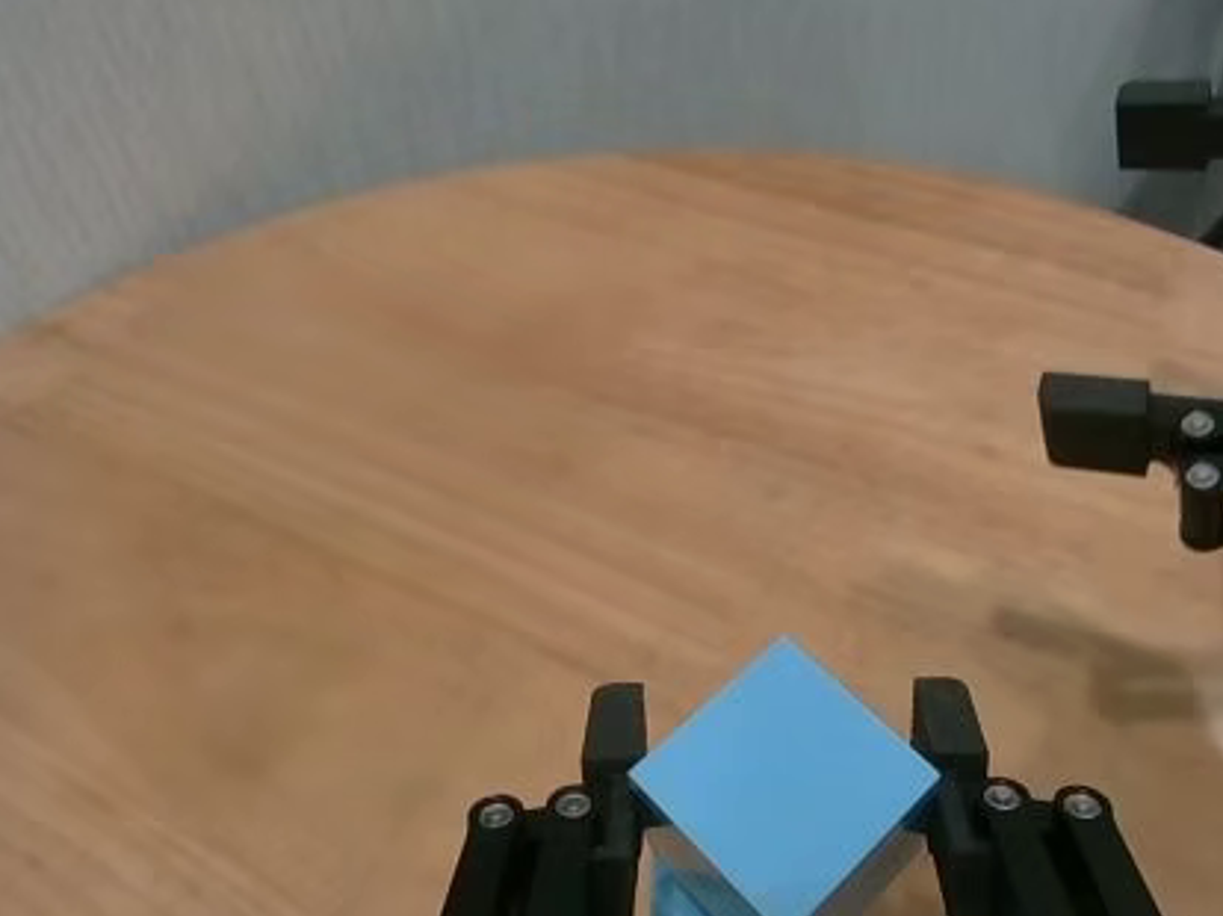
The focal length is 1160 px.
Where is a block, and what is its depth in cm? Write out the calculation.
Location: (784, 787)
Opposite edges: (691, 715), (873, 897)
Size in pixels = sqrt((873 - 691)^2 + (897 - 715)^2) = 257 px
True size ≈ 3.4 cm
Distance from the camera = focal length * true size / size in pixels = 1160 * 3.4 / 257 = 15.3 cm
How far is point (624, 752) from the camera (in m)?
0.16
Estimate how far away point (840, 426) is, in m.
0.34
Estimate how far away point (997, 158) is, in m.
0.91
